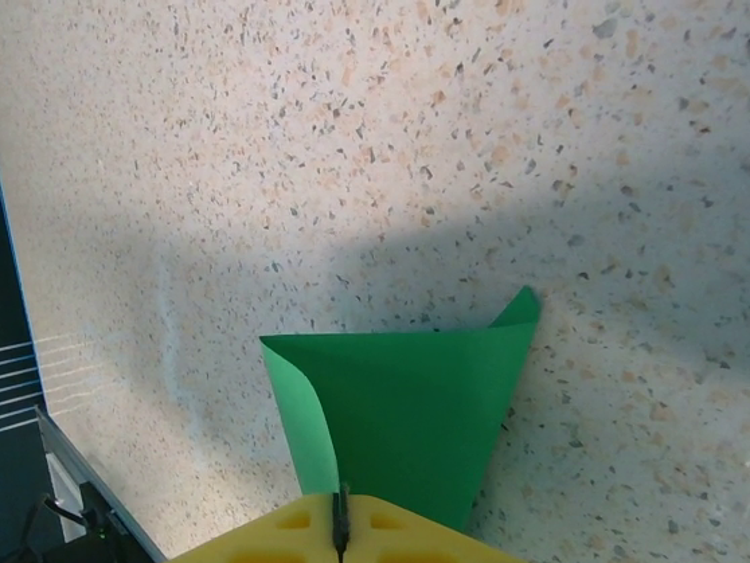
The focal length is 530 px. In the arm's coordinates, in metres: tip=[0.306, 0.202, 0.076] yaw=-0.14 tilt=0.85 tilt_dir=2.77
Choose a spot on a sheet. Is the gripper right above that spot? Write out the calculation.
Sheet: at (421, 403)
Spot straight below the gripper: (538, 408)
Offset right in the image ≈ -0.015 m
Offset up in the image ≈ 0.006 m
Image right, in the arm's axes = (cos(yaw), sin(yaw)) = (cos(-0.14), sin(-0.14)) = (0.990, -0.140)
Image up, in the arm's axes = (-sin(yaw), cos(yaw)) = (0.140, 0.990)
Move = offset right × image right + offset up × image up = -0.015 × (0.990, -0.140) + 0.006 × (0.140, 0.990) = (-0.014, 0.008) m
Goal = tip + move = (0.306, 0.202) + (-0.014, 0.008) = (0.292, 0.210) m
Length of the move = √((-0.014)² + 0.008²) = 0.016 m
Lined up (within 0.02 m)? 0.016 < 0.02, so yes
